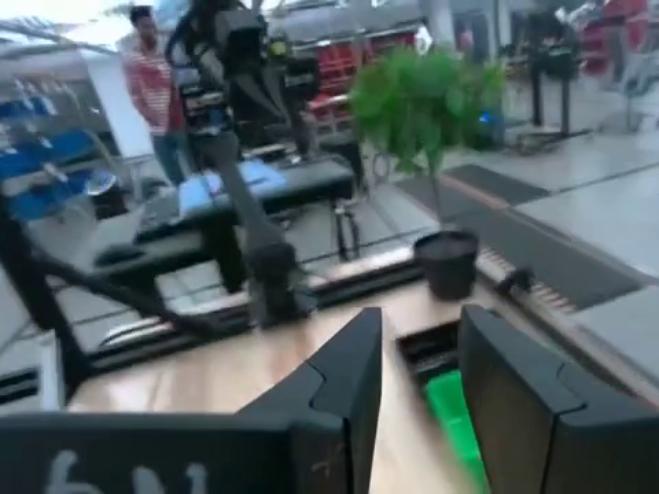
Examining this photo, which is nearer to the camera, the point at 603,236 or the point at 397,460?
the point at 397,460

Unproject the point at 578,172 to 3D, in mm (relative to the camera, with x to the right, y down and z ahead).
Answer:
(2424, -729, 4087)

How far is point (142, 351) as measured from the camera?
872 millimetres

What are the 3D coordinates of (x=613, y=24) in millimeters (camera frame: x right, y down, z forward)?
(3275, -2587, 4798)

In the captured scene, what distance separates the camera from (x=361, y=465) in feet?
0.25

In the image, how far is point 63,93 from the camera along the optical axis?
4.44 m

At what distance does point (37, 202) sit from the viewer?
182.86 inches

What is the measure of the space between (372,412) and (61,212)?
5376 mm

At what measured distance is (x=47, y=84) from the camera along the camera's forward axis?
440.6 centimetres

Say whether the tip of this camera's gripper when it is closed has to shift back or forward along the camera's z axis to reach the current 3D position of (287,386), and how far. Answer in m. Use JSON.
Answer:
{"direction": "back", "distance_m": 0.040}

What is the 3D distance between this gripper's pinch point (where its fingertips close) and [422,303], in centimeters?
72.6

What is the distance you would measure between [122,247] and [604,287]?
2403mm

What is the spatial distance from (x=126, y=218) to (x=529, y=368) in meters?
1.71

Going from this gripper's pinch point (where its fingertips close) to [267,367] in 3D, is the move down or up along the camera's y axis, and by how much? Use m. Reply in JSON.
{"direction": "down", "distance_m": 0.182}

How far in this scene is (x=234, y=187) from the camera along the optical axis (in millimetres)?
829

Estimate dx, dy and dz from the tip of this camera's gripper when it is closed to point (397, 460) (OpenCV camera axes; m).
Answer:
(0.056, 0.227, 0.396)

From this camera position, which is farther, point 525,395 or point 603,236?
point 603,236

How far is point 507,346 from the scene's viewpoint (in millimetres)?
77

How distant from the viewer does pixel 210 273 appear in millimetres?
1329

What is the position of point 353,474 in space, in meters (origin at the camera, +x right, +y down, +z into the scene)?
(0.004, 0.034, 0.065)

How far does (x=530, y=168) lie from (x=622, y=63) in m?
2.01

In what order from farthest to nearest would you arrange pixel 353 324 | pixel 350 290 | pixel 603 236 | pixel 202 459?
pixel 603 236 → pixel 350 290 → pixel 353 324 → pixel 202 459

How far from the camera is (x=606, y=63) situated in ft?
16.29

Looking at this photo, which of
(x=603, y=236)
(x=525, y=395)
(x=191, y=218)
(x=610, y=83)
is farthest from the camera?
(x=610, y=83)

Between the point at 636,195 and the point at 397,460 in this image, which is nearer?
the point at 397,460

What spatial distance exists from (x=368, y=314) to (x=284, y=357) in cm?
69.9
